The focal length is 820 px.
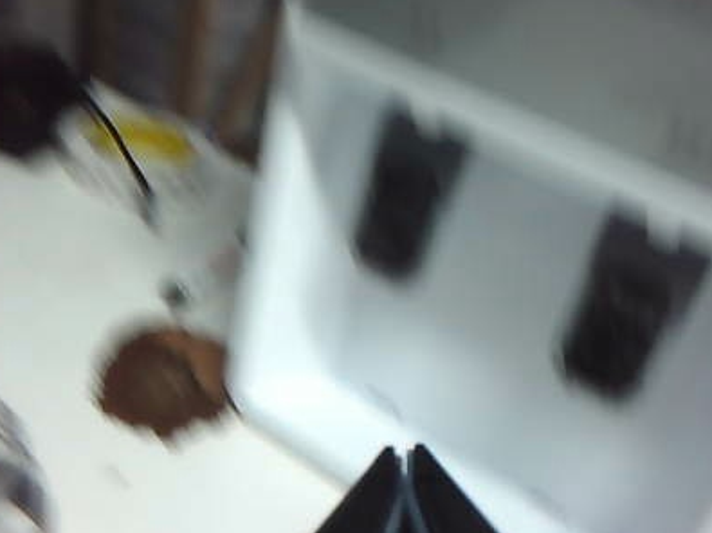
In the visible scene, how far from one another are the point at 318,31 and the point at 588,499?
265mm

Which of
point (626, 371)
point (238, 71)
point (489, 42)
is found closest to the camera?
point (489, 42)

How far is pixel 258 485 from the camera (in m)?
0.430

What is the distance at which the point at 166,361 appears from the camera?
0.494 m

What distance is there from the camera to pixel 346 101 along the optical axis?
0.367 meters

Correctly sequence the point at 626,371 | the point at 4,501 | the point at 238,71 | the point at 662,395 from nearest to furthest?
1. the point at 4,501
2. the point at 626,371
3. the point at 662,395
4. the point at 238,71

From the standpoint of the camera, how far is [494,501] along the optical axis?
0.428 meters

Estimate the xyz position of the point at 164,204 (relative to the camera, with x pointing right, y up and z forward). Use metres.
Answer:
(-0.148, 0.048, 0.642)

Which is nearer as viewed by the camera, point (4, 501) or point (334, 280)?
point (4, 501)

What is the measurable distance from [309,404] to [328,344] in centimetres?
3.5

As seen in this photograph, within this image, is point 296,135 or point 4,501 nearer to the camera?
point 4,501

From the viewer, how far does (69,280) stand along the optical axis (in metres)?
0.539

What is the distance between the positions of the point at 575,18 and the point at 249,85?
2421mm

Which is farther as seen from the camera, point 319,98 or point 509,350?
point 509,350

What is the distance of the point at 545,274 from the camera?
14.34 inches

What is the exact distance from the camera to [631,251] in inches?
12.10

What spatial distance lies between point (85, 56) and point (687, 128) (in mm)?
2333

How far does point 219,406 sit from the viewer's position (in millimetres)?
472

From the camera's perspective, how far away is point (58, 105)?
68.7 centimetres

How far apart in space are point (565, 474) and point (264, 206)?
0.664 ft

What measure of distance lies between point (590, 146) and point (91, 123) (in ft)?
1.639

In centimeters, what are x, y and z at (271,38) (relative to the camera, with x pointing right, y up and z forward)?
(-26.4, 71.3, 256.6)

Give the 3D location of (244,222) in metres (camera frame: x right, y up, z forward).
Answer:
(-0.089, 0.035, 0.654)
